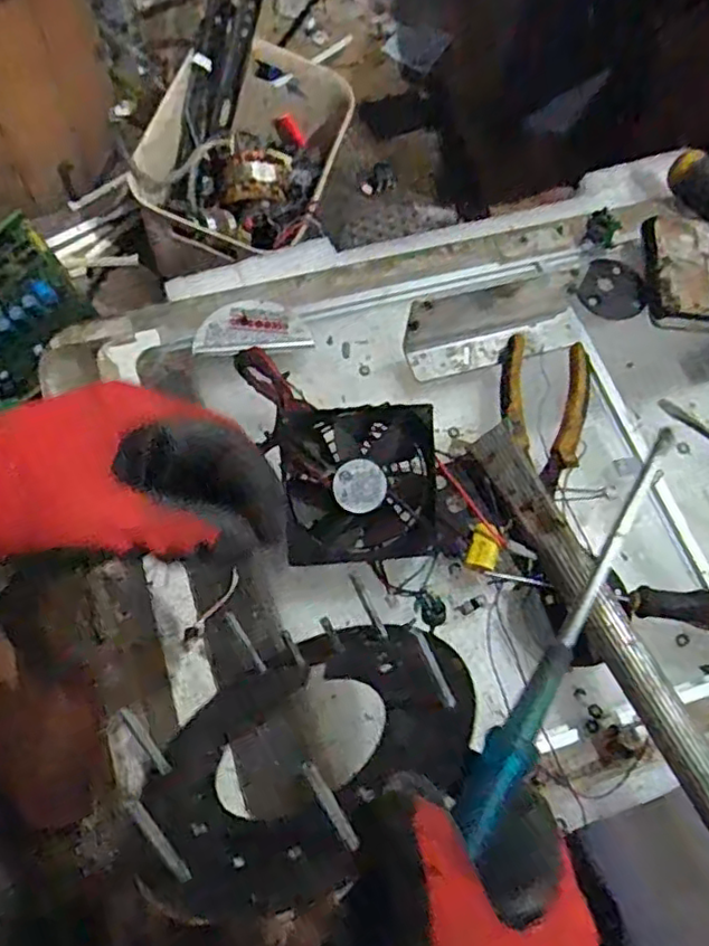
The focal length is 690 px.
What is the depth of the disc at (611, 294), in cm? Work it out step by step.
Opposite edges: (576, 290), (645, 290)
Physical size ≈ 5.4 cm
Apparent size = 645 − 576 = 69 px
Depth = focal length × physical size ÷ apparent size = 690 × 5.4 ÷ 69 = 54.0 cm
